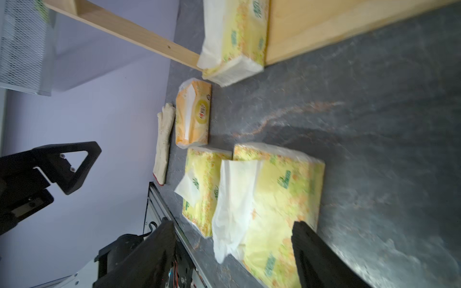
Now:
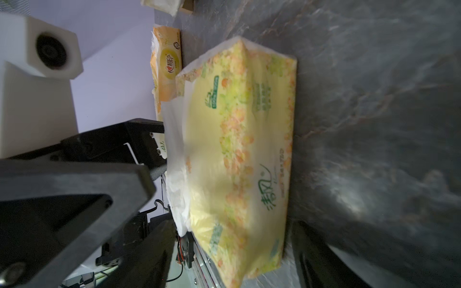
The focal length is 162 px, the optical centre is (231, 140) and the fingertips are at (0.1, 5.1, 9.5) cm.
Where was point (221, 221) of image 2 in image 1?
[275, 254]
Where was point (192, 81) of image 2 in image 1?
[260, 160]
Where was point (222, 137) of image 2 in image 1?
[288, 205]
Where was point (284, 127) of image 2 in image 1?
[316, 199]
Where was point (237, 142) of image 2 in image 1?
[300, 211]
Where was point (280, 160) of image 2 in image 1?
[314, 219]
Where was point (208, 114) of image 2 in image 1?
[279, 189]
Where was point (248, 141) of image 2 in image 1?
[306, 211]
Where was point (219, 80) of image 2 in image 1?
[291, 174]
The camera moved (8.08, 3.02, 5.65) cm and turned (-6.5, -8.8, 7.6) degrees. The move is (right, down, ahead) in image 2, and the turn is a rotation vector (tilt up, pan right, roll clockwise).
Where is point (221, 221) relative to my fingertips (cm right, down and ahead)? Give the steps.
In image 1: (275, 254)
Lens distortion: small
Without the rotation = (275, 254) rotated by (6.5, 8.8, -7.6) degrees = (313, 226)
Shift in x = 313 - 221 = 92 px
Pixels from centre = 313 - 231 = 82 px
Depth = (focal length * move right - pixels from centre * move ahead) / shift = (162 * 8.08 - 82 * 5.65) / 92 = (1308.96 - 463.3) / 92 = 845.66 / 92 = 9.2 cm
Right of the camera: about -0.5 cm
Down from the camera: about 4.3 cm
From the fingertips = (right, down, depth) - fingertips = (-0.5, 4.3, 9.2) - (0.1, 5.1, 9.5) = (-0.6, -0.8, -0.3) cm
Would the fingertips close on that exact spot? yes
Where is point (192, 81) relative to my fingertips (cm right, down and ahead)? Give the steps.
In image 1: (260, 160)
Lens distortion: small
Without the rotation = (260, 160) rotated by (6.5, 8.8, -7.6) degrees = (288, 136)
Shift in x = 288 - 192 = 96 px
Pixels from centre = 288 - 231 = 57 px
Depth = (focal length * move right - pixels from centre * move ahead) / shift = (162 * 8.08 - 57 * 5.65) / 96 = (1308.96 - 322.05) / 96 = 986.91 / 96 = 10.3 cm
Right of the camera: about -2.4 cm
Down from the camera: about -3.5 cm
From the fingertips = (right, down, depth) - fingertips = (-2.4, -3.5, 10.3) - (0.1, 5.1, 9.5) = (-2.5, -8.6, 0.8) cm
Would the fingertips close on that exact spot? no
